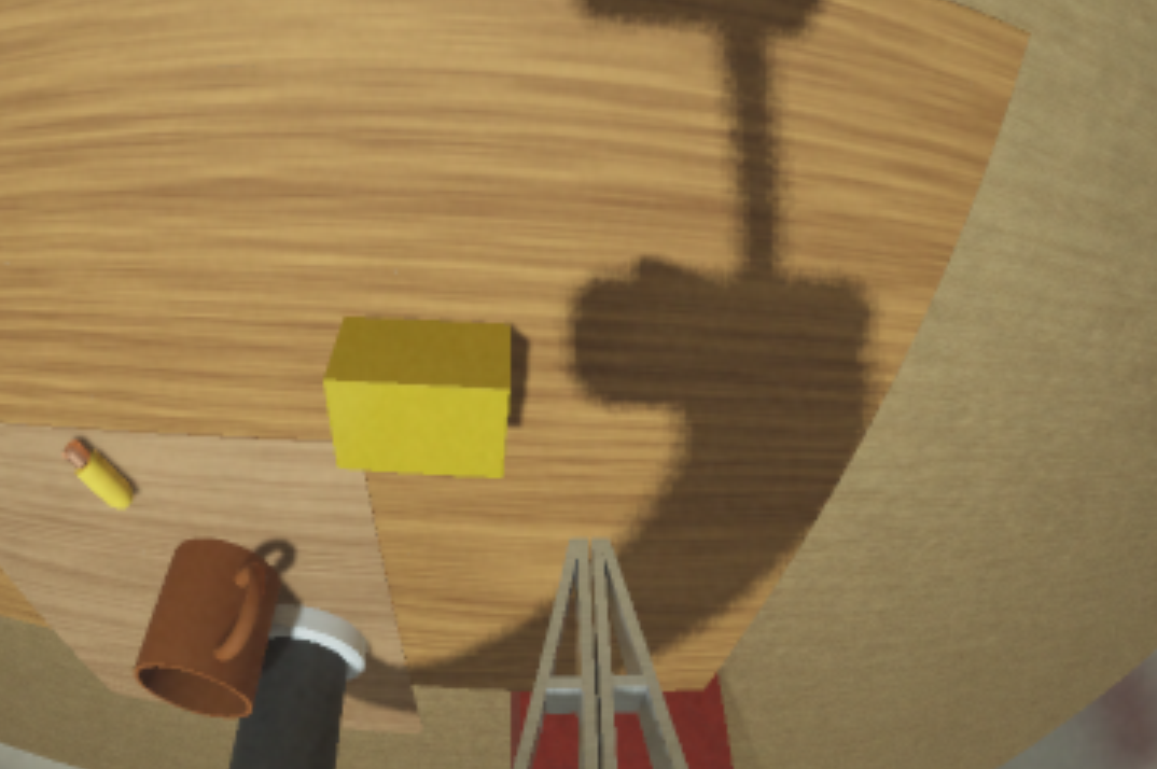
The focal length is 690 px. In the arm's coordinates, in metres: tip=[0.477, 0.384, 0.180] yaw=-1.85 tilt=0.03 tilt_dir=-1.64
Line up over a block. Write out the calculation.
Block: at (421, 395)
Spot straight below the gripper: (553, 193)
Offset right in the image ≈ -0.050 m
Offset up in the image ≈ -0.061 m
Image right, in the arm's axes = (cos(yaw), sin(yaw)) = (cos(-1.85), sin(-1.85)) = (-0.276, -0.961)
Image up, in the arm's axes = (-sin(yaw), cos(yaw)) = (0.961, -0.276)
Move = offset right * image right + offset up * image up = -0.050 * (-0.276, -0.961) + (-0.061) * (0.961, -0.276) = (-0.045, 0.065) m
Goal = tip + move = (0.477, 0.384) + (-0.045, 0.065) = (0.432, 0.449) m
Length of the move = sqrt((-0.045)^2 + 0.065^2) = 0.079 m
Lined up to begin with (within 0.02 m)? 0.079 >= 0.02, so no
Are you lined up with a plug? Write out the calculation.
Plug: at (98, 476)
Spot straight below the gripper: (553, 193)
Offset right in the image ≈ -0.247 m
Offset up in the image ≈ -0.144 m
Image right, in the arm's axes = (cos(yaw), sin(yaw)) = (cos(-1.85), sin(-1.85)) = (-0.276, -0.961)
Image up, in the arm's axes = (-sin(yaw), cos(yaw)) = (0.961, -0.276)
Move = offset right * image right + offset up * image up = -0.247 * (-0.276, -0.961) + (-0.144) * (0.961, -0.276) = (-0.070, 0.277) m
Goal = tip + move = (0.477, 0.384) + (-0.070, 0.277) = (0.407, 0.661) m
Length of the move = sqrt((-0.070)^2 + 0.277^2) = 0.286 m
Lined up (within 0.02 m)? 0.286 >= 0.02, so no
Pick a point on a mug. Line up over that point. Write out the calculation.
Mug: at (201, 628)
Spot straight below the gripper: (553, 193)
Offset right in the image ≈ -0.193 m
Offset up in the image ≈ -0.217 m
Image right, in the arm's axes = (cos(yaw), sin(yaw)) = (cos(-1.85), sin(-1.85)) = (-0.276, -0.961)
Image up, in the arm's axes = (-sin(yaw), cos(yaw)) = (0.961, -0.276)
Move = offset right * image right + offset up * image up = -0.193 * (-0.276, -0.961) + (-0.217) * (0.961, -0.276) = (-0.155, 0.245) m
Goal = tip + move = (0.477, 0.384) + (-0.155, 0.245) = (0.322, 0.629) m
Length of the move = sqrt((-0.155)^2 + 0.245^2) = 0.290 m
Lined up to begin with (within 0.02 m)? 0.290 >= 0.02, so no
